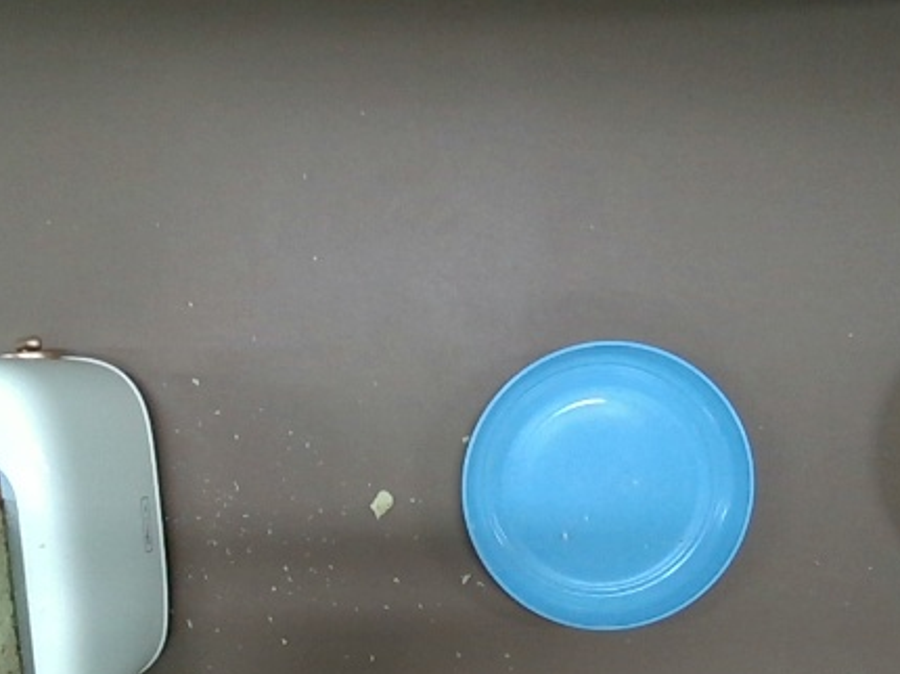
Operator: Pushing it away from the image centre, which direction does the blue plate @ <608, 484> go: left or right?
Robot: Right
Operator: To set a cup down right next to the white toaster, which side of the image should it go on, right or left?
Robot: Left
